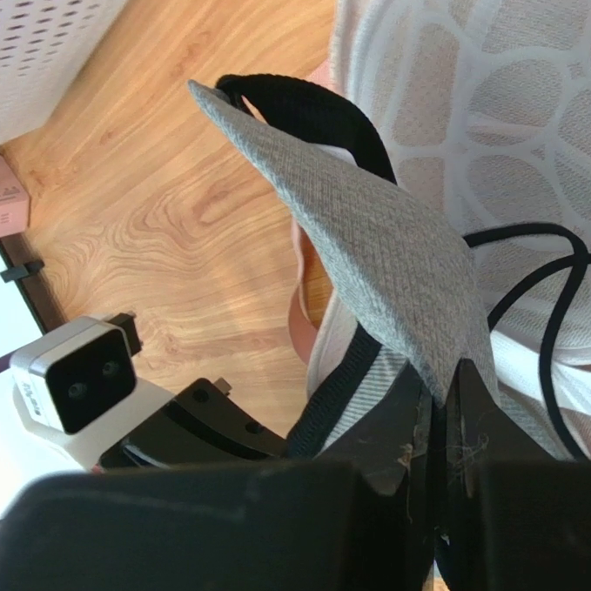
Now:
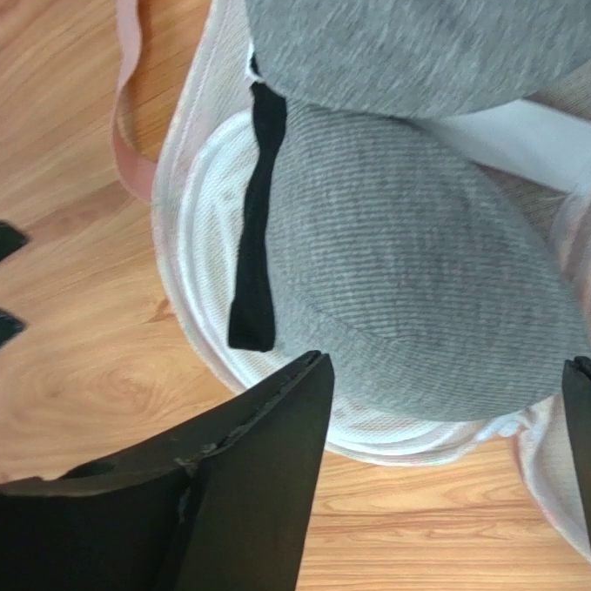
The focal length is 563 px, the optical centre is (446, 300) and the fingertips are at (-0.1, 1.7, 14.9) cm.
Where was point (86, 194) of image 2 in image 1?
[269, 327]
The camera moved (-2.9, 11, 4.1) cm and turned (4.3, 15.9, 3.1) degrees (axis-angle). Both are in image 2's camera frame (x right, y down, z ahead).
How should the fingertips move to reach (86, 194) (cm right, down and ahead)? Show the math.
In image 1: (269, 327)
Lens distortion: small
With the camera's turn undone = (269, 327) rotated by (-4.3, -15.9, -3.1) degrees = (77, 392)
Shift in y = 392 - 194 = 198 px
Pixels from centre = 392 - 300 = 92 px
Depth = (focal length * move down - pixels from centre * move ahead) / shift = (563 * 11 - 92 * 4.1) / 198 = (6193 - 377.2) / 198 = 5815.8 / 198 = 29.4 cm
Right of the camera ~ -19.0 cm
Down from the camera ~ -5.6 cm
From the fingertips = (right, down, depth) - fingertips = (-19.0, -5.6, 29.4) - (-0.1, 1.7, 14.9) = (-18.9, -7.3, 14.5) cm
Between the fingers? no
